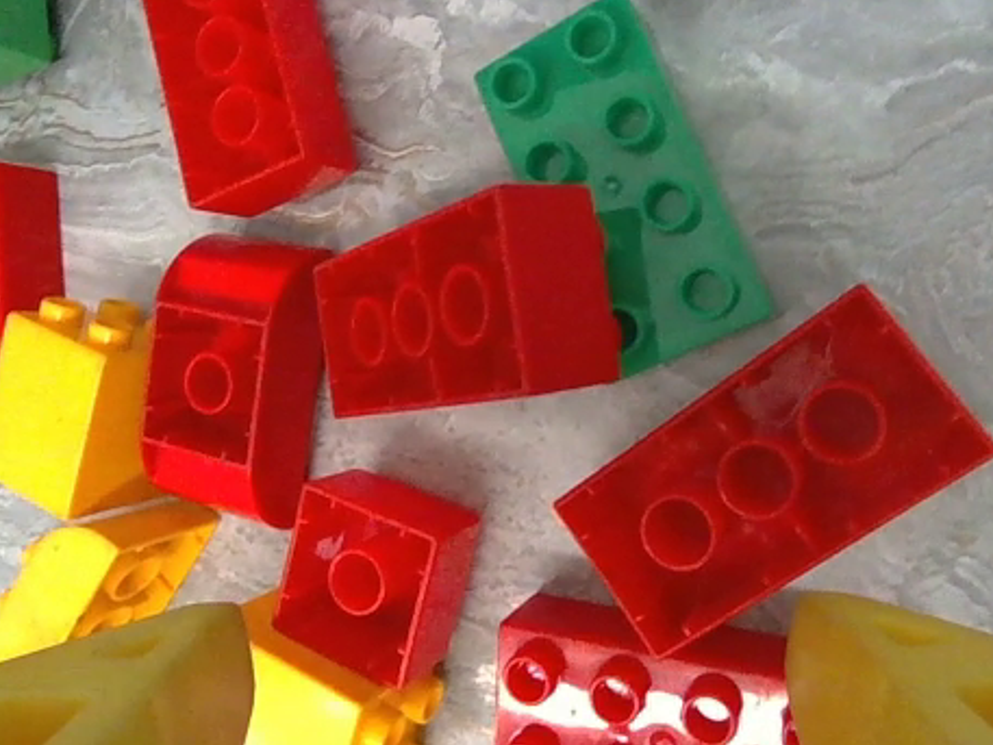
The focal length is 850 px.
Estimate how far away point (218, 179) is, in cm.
17.9
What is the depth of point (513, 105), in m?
0.150
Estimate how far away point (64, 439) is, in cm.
18.3
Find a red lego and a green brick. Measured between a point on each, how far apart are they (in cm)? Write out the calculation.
Red lego: pixel (264, 140), depth ≈ 17.4 cm
Green brick: pixel (583, 107), depth ≈ 15.1 cm
Difference across the image ≈ 6.4 cm
Depth difference = 17.4 - 15.1 = 2.3 cm
Total distance = √(difference across the image² + depth difference²) = √(6.4² + 2.3²) = 6.8 cm
